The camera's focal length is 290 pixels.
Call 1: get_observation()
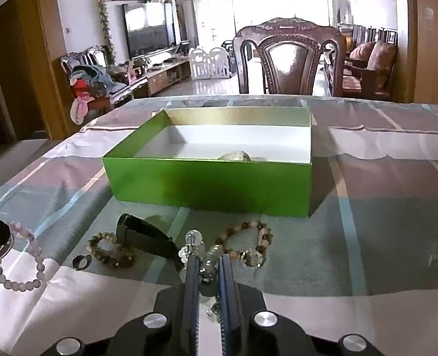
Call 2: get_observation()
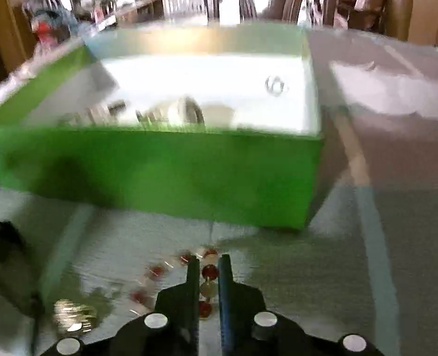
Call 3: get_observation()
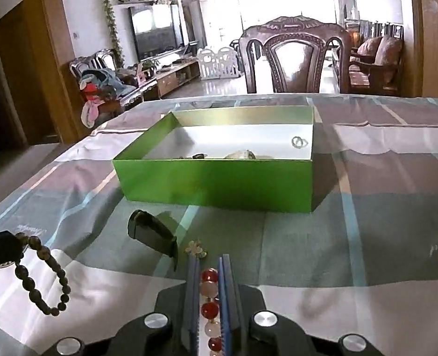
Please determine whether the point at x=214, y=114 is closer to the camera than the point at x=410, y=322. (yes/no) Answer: No
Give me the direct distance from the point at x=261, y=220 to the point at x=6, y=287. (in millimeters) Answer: Around 352 mm
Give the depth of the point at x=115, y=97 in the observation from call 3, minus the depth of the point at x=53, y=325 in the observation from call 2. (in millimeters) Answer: 2842 mm
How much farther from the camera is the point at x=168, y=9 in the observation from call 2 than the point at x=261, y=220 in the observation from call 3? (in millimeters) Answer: 3851 mm
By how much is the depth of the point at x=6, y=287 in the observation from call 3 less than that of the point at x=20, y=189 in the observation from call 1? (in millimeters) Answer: 199 mm
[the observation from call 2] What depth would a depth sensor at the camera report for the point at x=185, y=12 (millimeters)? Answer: Around 4180 mm
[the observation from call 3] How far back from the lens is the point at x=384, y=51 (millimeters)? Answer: Around 2150 mm
